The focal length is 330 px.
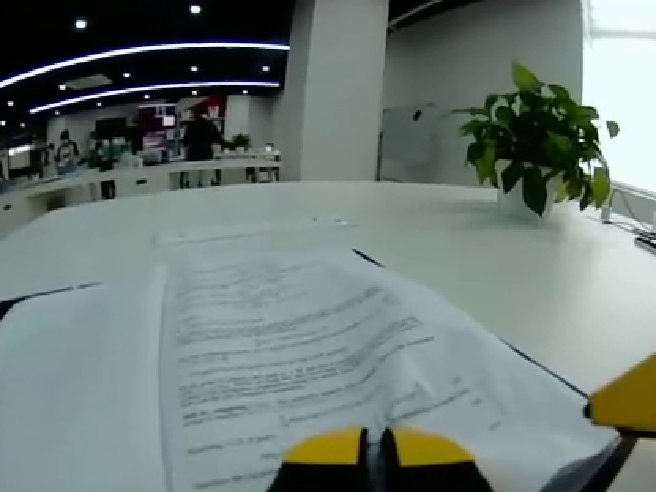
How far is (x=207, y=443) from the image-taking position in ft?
0.339

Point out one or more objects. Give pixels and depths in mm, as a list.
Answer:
- printed page [281,327]: 186 mm

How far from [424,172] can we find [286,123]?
4.709 ft

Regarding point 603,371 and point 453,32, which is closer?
point 603,371

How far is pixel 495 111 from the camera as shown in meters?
0.667

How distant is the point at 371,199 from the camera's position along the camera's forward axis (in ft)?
2.409

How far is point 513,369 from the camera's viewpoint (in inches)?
5.56

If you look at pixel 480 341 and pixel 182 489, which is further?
pixel 480 341

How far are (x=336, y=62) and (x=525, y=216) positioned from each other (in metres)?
2.454

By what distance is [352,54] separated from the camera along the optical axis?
256.7 centimetres

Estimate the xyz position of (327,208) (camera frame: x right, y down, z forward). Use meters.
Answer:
(-0.002, -0.069, 0.613)

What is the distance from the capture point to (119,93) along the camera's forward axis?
17.026ft

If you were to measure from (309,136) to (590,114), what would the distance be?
2.338m

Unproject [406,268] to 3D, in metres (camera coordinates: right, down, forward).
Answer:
(0.075, 0.022, 0.315)

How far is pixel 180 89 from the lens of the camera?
18.720 ft

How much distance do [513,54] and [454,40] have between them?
80.1 centimetres

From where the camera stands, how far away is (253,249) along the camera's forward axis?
366 mm

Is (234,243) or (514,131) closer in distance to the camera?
(234,243)
